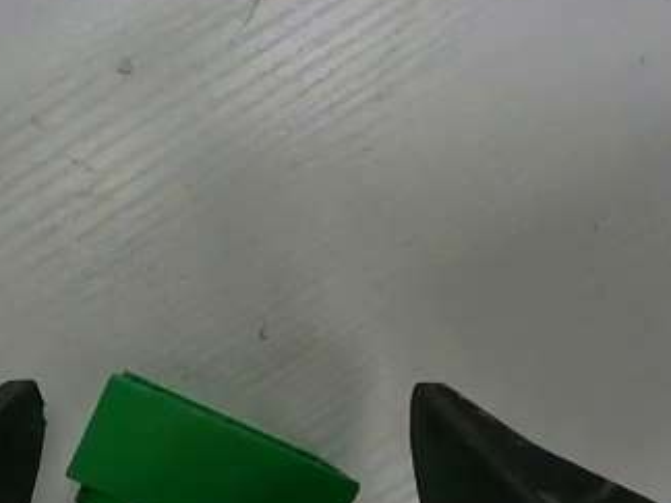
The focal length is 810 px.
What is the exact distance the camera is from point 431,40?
18.9 cm

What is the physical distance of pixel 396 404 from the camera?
0.176 meters

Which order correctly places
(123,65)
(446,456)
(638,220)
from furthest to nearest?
1. (638,220)
2. (123,65)
3. (446,456)

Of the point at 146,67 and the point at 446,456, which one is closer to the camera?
the point at 446,456

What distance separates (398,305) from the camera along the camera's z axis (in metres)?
0.179

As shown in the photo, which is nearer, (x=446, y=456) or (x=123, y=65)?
(x=446, y=456)

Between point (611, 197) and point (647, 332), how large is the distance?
0.032m

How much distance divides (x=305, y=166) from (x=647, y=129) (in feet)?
0.269

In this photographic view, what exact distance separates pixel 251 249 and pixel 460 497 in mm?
78

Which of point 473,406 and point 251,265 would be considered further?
point 251,265

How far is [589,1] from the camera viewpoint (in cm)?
19.9

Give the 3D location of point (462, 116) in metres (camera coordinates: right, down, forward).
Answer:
(0.028, -0.030, 0.188)

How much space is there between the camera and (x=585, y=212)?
19.2cm

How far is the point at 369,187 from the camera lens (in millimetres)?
181

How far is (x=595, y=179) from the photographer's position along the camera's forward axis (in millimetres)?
193

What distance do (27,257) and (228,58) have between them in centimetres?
6.1

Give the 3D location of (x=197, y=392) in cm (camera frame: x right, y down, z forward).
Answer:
(-2.9, 3.0, 16.8)

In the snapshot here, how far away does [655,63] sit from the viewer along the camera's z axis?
0.658 ft

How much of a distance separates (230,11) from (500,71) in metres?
0.062

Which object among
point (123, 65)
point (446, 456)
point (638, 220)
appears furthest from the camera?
point (638, 220)

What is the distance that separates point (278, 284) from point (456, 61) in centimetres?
6.5

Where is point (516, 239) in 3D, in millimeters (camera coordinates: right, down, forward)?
(40, -3, 187)

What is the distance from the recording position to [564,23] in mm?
196
